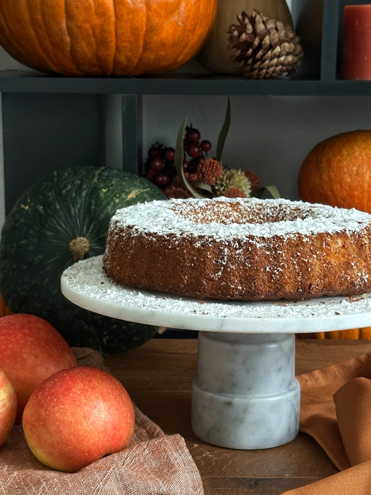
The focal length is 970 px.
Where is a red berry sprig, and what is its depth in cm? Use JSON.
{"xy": [167, 157], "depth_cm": 117.2}
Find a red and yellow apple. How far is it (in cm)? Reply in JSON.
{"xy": [78, 418], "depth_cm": 75.7}
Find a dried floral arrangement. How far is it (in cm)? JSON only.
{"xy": [200, 168], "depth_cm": 110.5}
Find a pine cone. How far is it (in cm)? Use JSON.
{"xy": [263, 46], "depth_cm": 102.1}
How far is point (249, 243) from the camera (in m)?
0.783
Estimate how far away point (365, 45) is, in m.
1.028
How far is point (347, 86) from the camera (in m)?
1.020
